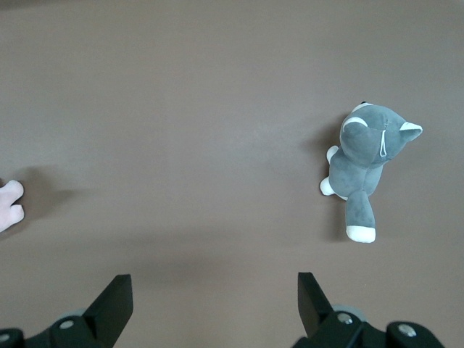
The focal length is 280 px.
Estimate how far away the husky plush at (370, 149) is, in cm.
52.1
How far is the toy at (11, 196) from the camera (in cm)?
60.5
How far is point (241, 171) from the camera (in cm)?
63.6
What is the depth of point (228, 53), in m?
0.637
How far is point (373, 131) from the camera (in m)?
0.486
